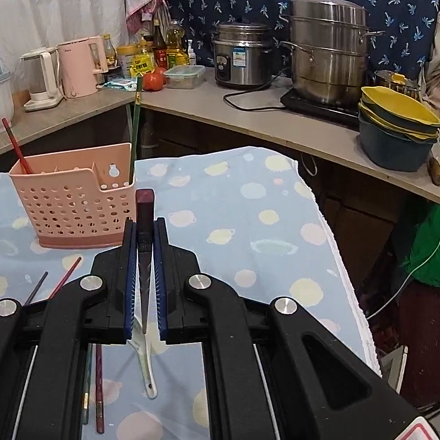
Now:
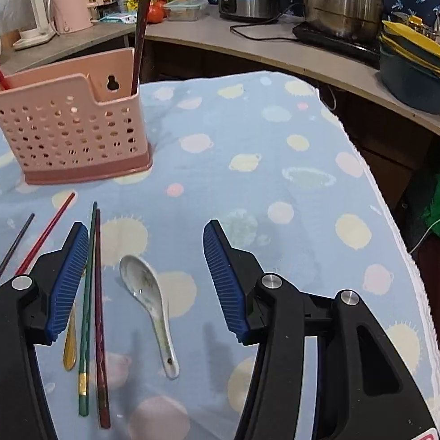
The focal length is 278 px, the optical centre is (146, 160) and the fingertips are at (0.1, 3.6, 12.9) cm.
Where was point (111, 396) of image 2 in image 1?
[105, 410]
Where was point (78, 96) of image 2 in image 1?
[86, 184]
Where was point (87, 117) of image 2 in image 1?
[93, 200]
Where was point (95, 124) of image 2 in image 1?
[99, 206]
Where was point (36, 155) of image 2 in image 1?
[50, 225]
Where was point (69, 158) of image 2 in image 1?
[77, 229]
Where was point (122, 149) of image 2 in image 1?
[120, 225]
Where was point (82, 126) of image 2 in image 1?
[88, 207]
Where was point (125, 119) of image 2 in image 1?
[123, 202]
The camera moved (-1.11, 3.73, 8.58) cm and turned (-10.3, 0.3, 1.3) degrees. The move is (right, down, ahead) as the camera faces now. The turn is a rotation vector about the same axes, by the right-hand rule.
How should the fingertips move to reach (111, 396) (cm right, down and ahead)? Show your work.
In image 1: (105, 410)
Lens distortion: too large to triangulate
Estimated depth ≈ 16.1 cm
Right of the camera ≈ -2.8 cm
Down from the camera ≈ 18.8 cm
From the fingertips = (right, down, depth) − fingertips = (-2.8, 18.8, 16.1) − (0.1, 3.6, 12.9) = (-2.9, 15.2, 3.2) cm
Would closing now pinch that exact spot? no
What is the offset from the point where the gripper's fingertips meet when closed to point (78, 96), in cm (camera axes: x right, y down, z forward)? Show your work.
In image 1: (86, 184)
Lens distortion: too large to triangulate
Estimated depth ≈ 29.2 cm
Right of the camera ≈ -7.4 cm
Down from the camera ≈ -7.1 cm
From the fingertips = (right, down, depth) − fingertips = (-7.4, -7.1, 29.2) − (0.1, 3.6, 12.9) = (-7.5, -10.7, 16.3) cm
Would closing now pinch that exact spot? no
